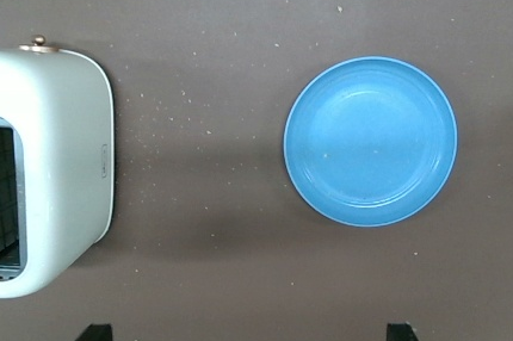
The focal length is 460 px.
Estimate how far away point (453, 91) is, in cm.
54.4
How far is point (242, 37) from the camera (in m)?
0.526
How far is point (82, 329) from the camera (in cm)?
60.1
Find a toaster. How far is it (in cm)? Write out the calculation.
Location: (29, 106)
Endpoints: (5, 50), (5, 297)
Size in the image = 297 − 50 = 247 px
True size ≈ 21.8 cm
Depth = focal length × true size ÷ size in the image = 460 × 21.8 ÷ 247 = 40.6 cm
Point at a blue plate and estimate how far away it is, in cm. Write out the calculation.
Location: (370, 130)
Endpoints: (284, 141), (456, 141)
Size in the image = 456 − 284 = 172 px
True size ≈ 19.9 cm
Depth = focal length × true size ÷ size in the image = 460 × 19.9 ÷ 172 = 53.2 cm
